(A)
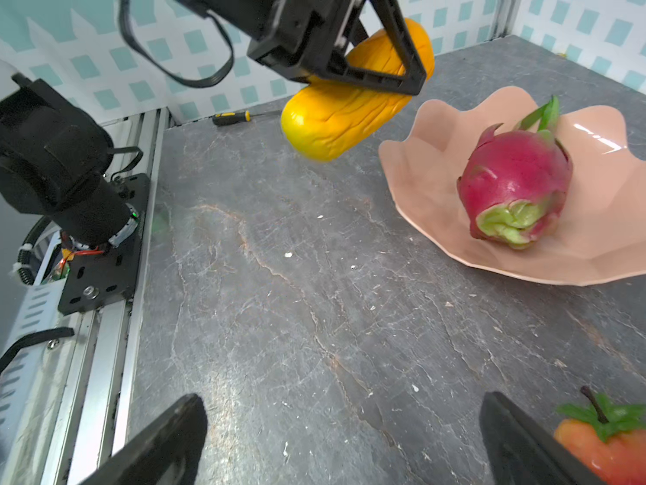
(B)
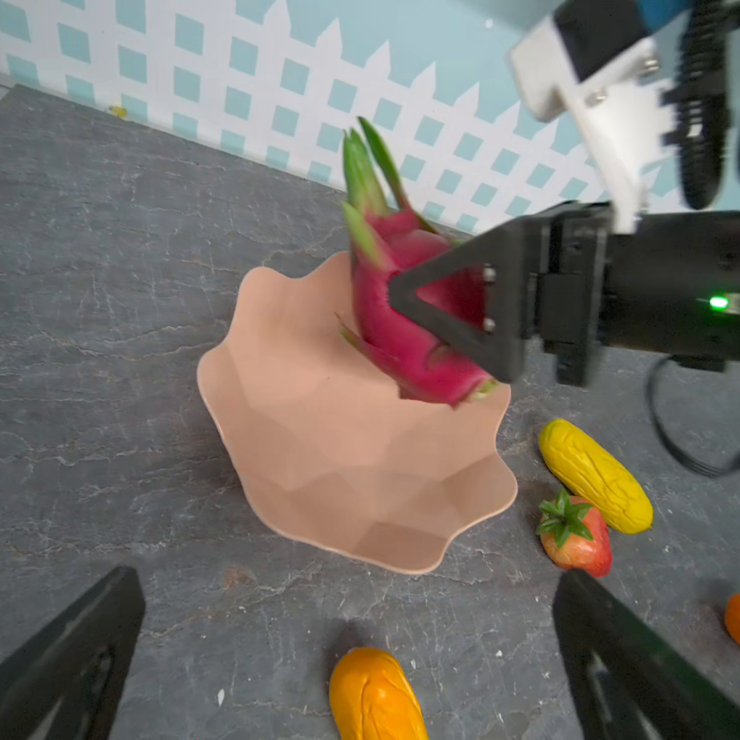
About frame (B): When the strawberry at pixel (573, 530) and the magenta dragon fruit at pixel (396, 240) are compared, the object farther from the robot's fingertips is the strawberry.
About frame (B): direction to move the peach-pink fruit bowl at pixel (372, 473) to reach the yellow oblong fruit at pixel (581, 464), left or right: right
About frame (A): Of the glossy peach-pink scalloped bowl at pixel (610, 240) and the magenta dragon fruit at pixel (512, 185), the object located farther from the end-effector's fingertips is the glossy peach-pink scalloped bowl.
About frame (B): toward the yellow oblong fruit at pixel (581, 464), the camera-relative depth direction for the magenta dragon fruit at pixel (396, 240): farther
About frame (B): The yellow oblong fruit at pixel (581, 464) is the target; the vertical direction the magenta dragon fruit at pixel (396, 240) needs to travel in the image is down.
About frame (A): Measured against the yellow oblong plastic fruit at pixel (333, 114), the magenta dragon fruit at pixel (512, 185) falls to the right in the image.
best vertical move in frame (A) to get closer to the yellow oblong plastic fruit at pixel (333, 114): up
